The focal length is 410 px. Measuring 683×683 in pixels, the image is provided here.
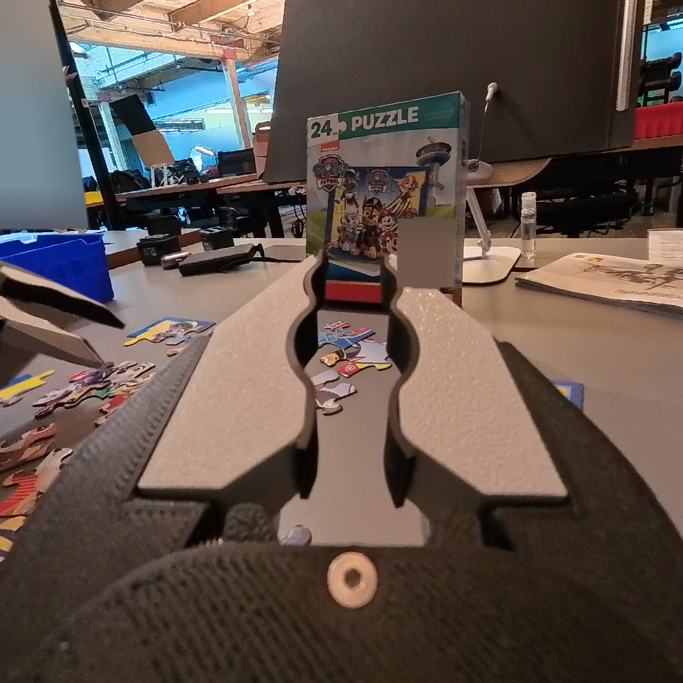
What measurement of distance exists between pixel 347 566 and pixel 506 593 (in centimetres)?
1.9

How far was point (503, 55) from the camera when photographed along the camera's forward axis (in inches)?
15.62

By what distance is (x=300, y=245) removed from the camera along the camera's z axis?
0.84 meters

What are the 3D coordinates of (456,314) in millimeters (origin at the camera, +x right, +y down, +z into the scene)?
(29, -8, 101)

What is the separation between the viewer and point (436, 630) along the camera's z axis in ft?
0.16

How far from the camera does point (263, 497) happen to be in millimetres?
72

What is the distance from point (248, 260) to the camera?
0.72 metres

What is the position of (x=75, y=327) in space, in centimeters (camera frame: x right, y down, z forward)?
(-35.1, -2.6, 56.4)

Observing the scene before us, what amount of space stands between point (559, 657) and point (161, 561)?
0.153 feet

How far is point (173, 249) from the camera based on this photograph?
2.789 feet

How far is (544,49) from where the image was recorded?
1.229 feet

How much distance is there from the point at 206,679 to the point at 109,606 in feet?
0.05

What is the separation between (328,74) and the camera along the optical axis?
0.53 meters

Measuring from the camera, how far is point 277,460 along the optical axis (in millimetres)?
71

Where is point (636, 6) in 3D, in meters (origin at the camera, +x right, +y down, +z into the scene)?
(0.269, -0.306, 0.332)
